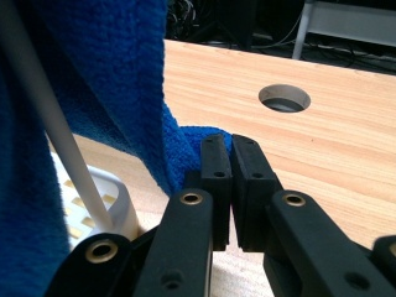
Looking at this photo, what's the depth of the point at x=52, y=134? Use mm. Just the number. 93
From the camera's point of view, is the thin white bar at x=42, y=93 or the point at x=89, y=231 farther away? point at x=89, y=231
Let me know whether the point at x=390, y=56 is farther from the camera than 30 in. Yes
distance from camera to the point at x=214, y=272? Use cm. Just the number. 14.5
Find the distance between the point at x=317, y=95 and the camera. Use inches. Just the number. 10.3
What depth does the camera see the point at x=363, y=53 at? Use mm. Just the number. 1659
